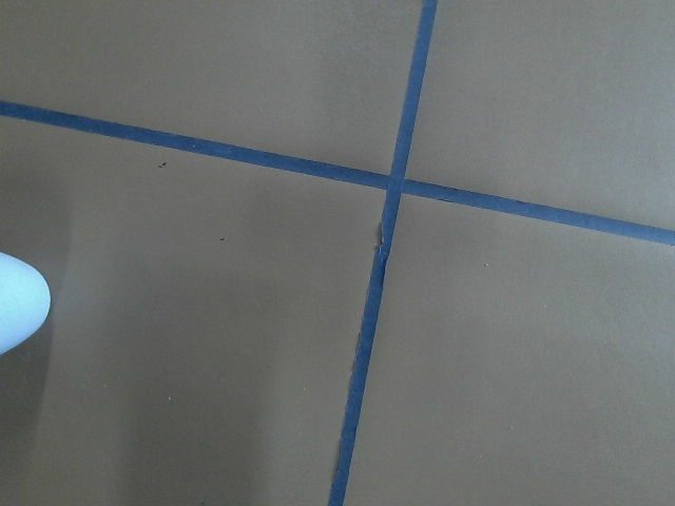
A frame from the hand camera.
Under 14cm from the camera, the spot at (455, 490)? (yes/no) no
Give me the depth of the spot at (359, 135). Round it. 34cm
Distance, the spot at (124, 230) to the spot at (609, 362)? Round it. 35cm
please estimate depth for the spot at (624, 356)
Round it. 34cm
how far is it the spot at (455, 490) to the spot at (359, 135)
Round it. 25cm
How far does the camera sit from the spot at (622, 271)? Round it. 34cm
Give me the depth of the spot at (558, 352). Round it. 34cm
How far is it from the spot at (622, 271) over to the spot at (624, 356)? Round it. 6cm
